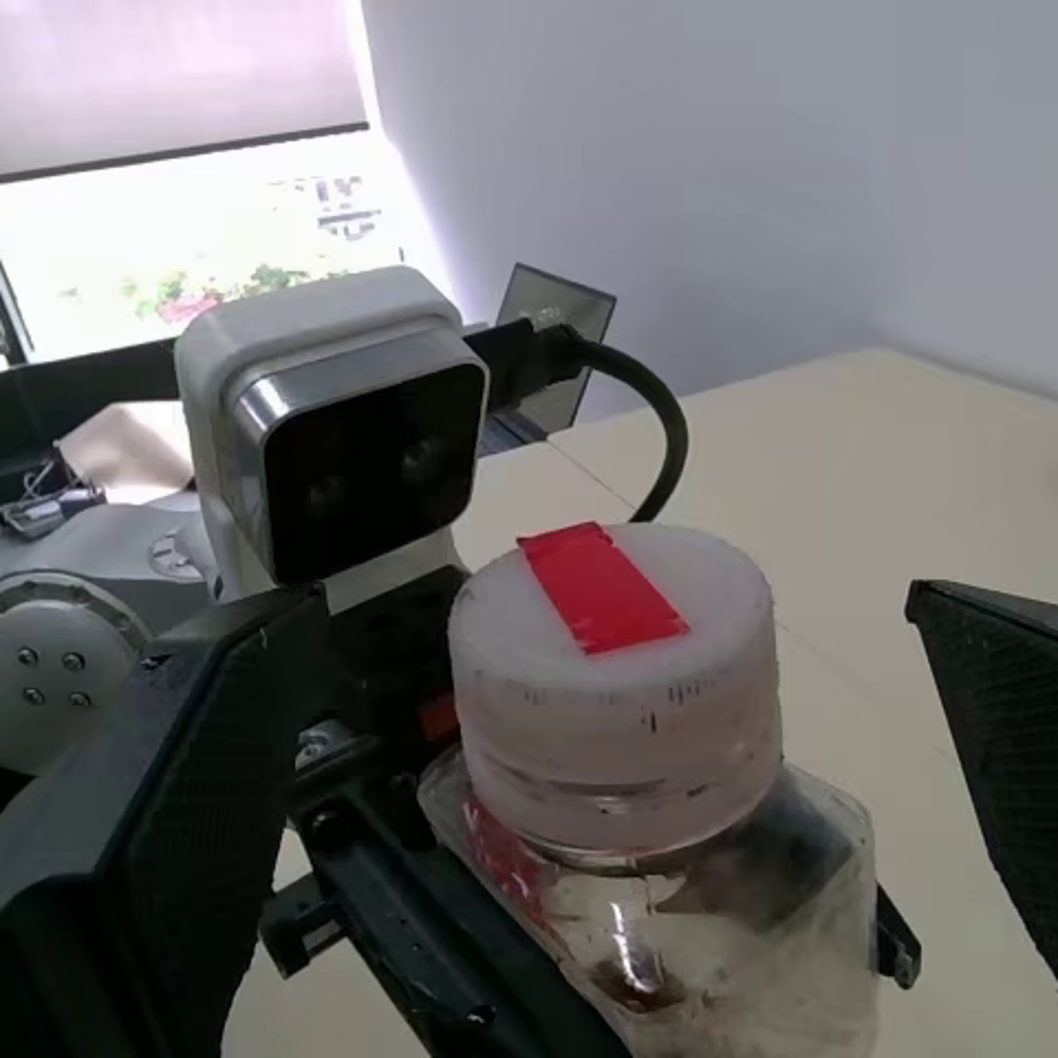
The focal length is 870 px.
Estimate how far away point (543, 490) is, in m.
0.707
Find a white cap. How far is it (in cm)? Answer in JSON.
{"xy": [627, 750], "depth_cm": 9.1}
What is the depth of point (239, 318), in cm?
13.8
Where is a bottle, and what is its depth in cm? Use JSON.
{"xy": [691, 876], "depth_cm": 10.2}
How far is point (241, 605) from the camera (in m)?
0.093
